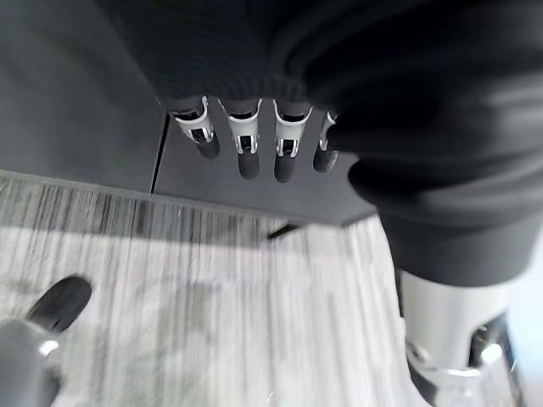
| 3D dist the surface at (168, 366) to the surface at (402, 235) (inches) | 23.6 |
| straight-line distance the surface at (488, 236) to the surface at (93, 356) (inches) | 24.8 |
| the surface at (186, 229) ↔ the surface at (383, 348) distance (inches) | 27.1 |
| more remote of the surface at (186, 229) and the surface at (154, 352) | surface at (186, 229) |
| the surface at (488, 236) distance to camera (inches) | 3.2 |
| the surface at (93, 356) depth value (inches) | 19.4 |
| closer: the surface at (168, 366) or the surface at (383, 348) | surface at (168, 366) |
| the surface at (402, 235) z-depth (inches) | 3.8 |
